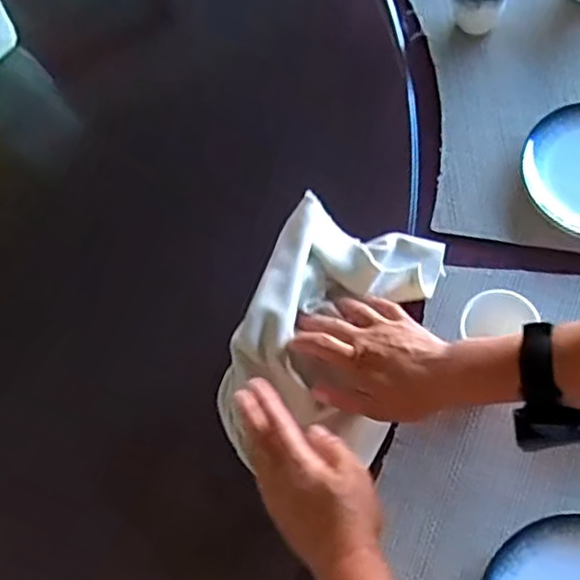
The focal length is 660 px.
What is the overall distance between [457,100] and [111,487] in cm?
64.8

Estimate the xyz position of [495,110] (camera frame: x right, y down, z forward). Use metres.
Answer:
(0.244, -0.209, 0.761)

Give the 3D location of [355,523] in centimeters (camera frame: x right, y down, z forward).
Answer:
(4.9, 17.1, 46.6)

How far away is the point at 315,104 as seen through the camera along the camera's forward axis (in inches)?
35.34

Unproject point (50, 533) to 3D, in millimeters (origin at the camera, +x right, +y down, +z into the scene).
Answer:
(-289, 305, 848)

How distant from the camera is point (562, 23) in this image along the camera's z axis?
0.792m

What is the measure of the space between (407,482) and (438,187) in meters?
0.323

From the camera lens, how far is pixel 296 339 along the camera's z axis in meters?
0.586

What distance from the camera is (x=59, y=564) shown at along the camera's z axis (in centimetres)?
83.9

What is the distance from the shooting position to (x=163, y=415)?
90.3cm

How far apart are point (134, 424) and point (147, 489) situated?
87 mm

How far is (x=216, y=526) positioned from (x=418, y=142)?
1.830 ft

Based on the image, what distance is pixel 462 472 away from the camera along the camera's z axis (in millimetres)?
589

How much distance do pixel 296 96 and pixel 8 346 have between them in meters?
0.484

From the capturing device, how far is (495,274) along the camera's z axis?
66.6 centimetres

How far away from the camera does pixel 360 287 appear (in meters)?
0.632

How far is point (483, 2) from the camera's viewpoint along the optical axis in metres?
0.746
